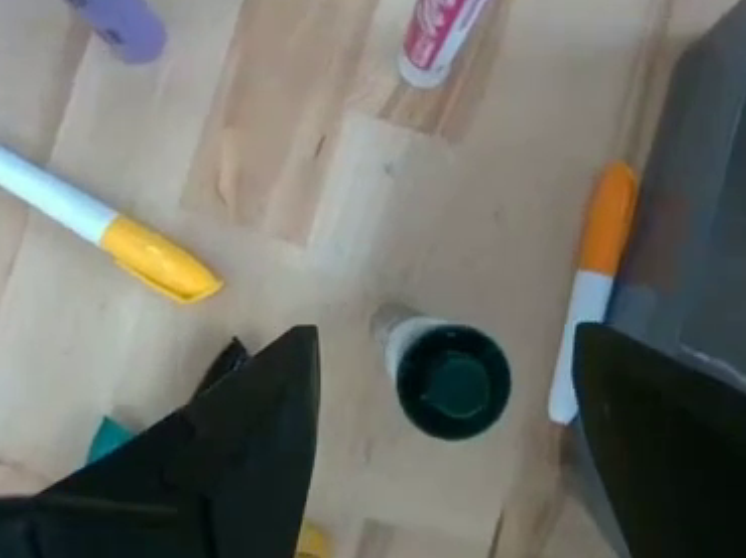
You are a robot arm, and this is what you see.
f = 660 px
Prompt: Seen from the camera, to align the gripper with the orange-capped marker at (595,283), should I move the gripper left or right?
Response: Right.

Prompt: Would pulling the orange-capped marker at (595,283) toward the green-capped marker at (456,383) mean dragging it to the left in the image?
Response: Yes.

